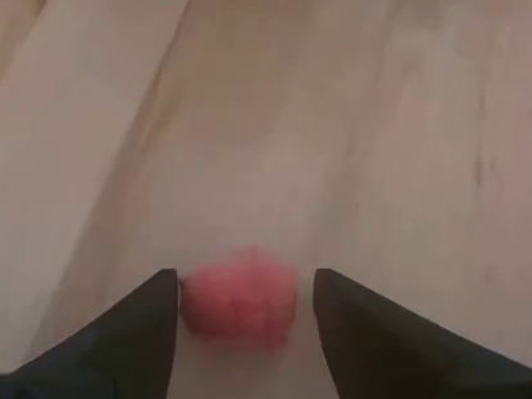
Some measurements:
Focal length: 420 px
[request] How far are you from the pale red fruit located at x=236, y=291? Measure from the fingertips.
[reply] About 0.6 cm
